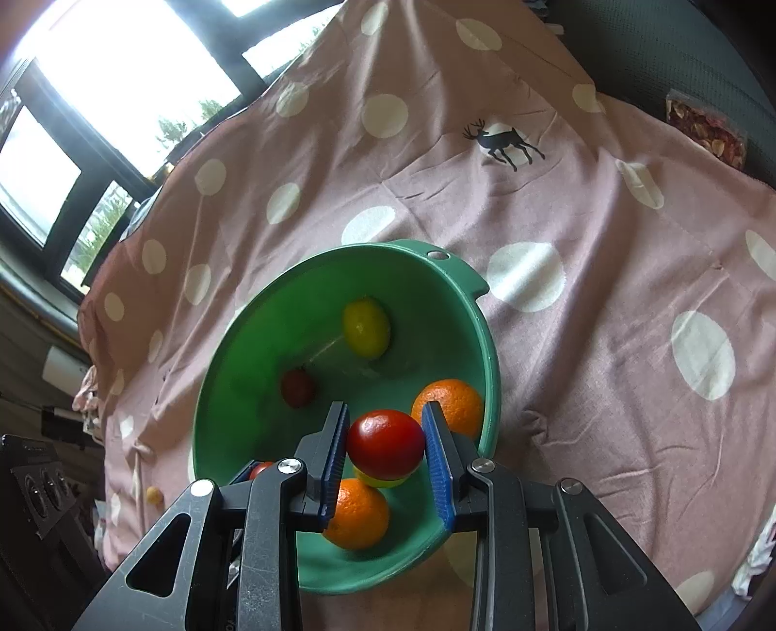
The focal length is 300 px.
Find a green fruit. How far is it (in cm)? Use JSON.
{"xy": [364, 321], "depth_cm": 21.2}
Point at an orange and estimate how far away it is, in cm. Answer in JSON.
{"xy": [359, 522], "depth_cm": 14.0}
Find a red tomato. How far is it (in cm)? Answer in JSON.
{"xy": [386, 443], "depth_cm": 10.1}
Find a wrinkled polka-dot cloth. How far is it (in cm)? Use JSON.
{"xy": [448, 124], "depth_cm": 30.8}
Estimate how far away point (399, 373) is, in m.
0.22
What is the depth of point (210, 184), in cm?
41.6
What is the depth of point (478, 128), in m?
0.30
